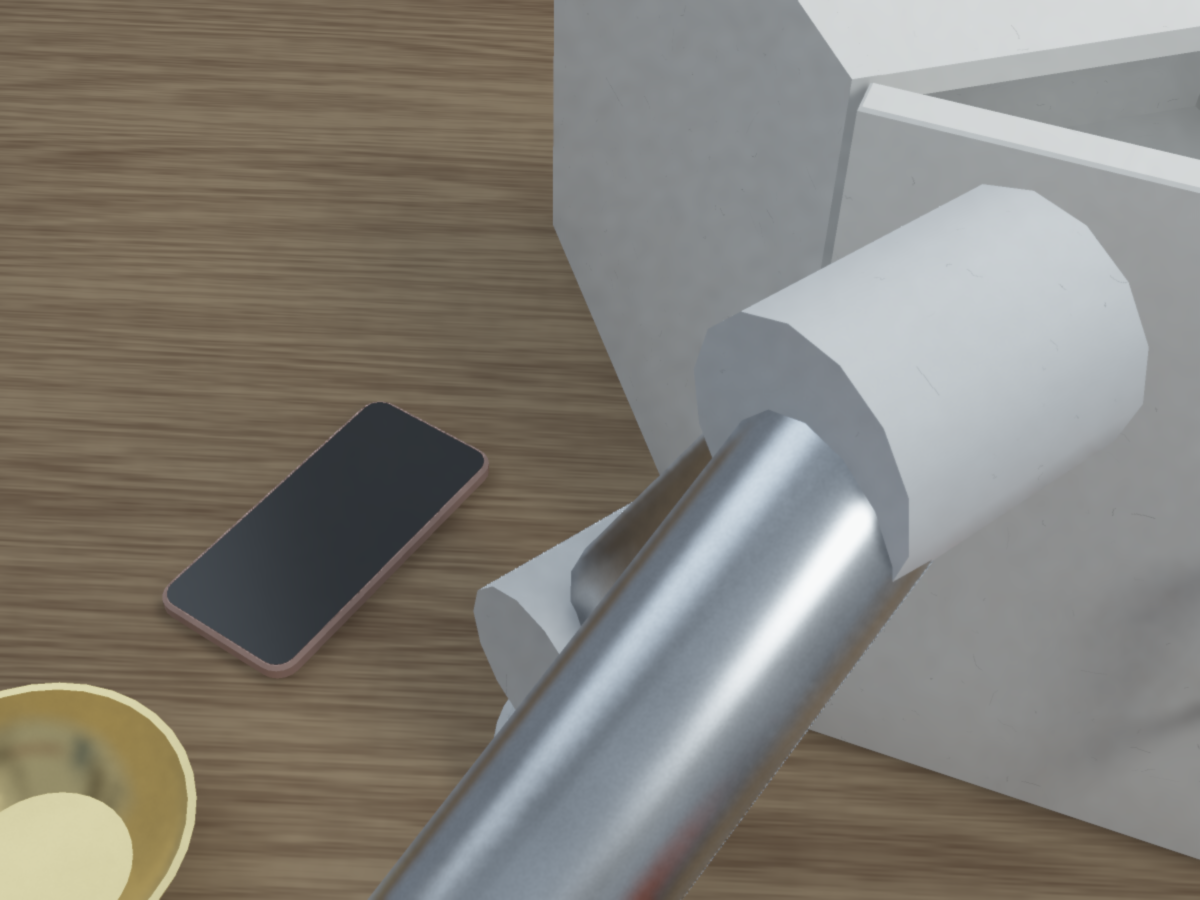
[request] Work out how far the phone at pixel [325, 538] is from the camera's viewpoint.
[reply] Maybe 70.0 centimeters.
[request] Compute the depth of the spot at pixel [164, 730] in camera coordinates.
[reply] That's 59.9 centimeters.
[request] Could you work out the distance between the phone at pixel [325, 538] and the spot at pixel [299, 583]?
[reply] Approximately 2.6 centimeters.
[request] Assess if the spot at pixel [848, 613] is at a larger distance from the camera than the spot at pixel [910, 599]. (yes/no)
[reply] No
[request] Can you tell how far the spot at pixel [299, 583] is from the camera?
[reply] 68.3 centimeters, roughly.
[request] please estimate depth for the spot at pixel [58, 789]
[reply] 61.7 centimeters from the camera.
[request] How much distance separates the camera from the spot at pixel [86, 792]?
[reply] 61.6 centimeters.
